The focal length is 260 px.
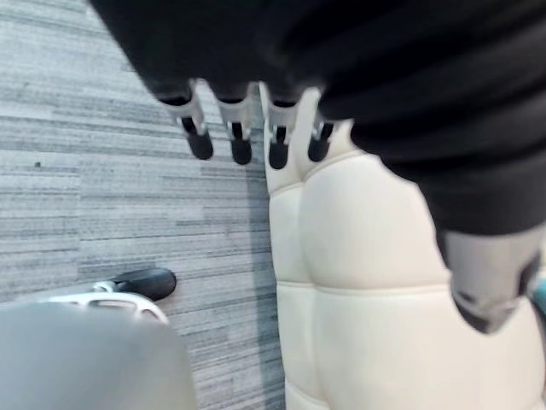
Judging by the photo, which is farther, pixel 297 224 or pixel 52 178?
pixel 52 178

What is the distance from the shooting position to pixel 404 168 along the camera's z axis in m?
0.094

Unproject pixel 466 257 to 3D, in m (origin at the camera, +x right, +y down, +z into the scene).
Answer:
(0.075, 0.018, 0.103)

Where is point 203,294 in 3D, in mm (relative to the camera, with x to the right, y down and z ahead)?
(-173, 184, 585)

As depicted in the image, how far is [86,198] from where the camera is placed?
0.537 metres

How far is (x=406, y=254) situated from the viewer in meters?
0.322

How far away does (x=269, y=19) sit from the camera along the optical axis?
0.061 meters

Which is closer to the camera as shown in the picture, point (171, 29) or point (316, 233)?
point (171, 29)

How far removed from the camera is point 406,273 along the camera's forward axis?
0.318 m

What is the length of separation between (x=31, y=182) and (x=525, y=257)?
2.353 ft

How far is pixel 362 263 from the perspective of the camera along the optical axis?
1.078 feet

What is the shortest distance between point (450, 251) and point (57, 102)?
0.753 m

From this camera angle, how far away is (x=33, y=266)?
0.483m

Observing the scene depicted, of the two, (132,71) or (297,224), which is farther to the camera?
(132,71)

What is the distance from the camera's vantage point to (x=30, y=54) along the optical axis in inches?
21.78

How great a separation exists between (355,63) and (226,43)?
0.034m

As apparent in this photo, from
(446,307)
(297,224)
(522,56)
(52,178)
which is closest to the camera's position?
(522,56)

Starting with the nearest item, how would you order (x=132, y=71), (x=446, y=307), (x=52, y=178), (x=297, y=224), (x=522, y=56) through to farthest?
(x=522, y=56) → (x=446, y=307) → (x=297, y=224) → (x=52, y=178) → (x=132, y=71)

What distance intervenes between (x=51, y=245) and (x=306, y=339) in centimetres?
51.2

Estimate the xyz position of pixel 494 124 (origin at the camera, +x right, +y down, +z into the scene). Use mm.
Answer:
(52, -22, 63)

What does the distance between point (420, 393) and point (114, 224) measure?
596mm

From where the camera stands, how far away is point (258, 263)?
0.645m

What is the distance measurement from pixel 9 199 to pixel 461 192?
70.4cm
